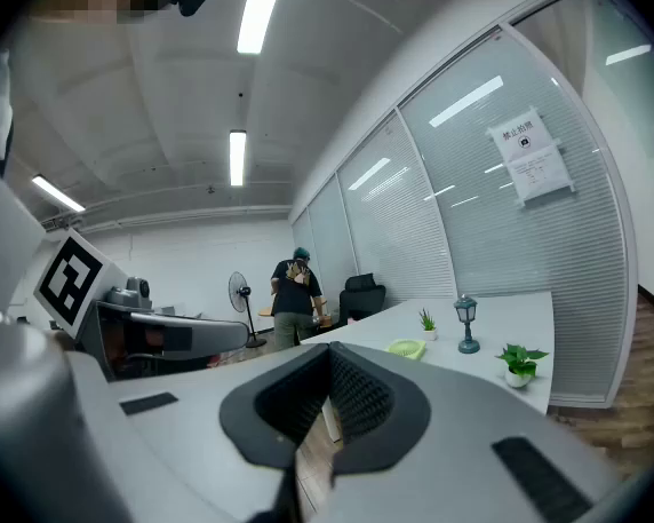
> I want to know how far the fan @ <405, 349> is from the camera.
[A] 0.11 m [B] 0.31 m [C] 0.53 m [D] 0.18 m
[C] 0.53 m
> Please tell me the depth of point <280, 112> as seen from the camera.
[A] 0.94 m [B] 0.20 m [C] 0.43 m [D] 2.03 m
[D] 2.03 m
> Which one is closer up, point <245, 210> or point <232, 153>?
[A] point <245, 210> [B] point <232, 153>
[B] point <232, 153>
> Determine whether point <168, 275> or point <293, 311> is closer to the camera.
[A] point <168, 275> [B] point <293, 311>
[B] point <293, 311>
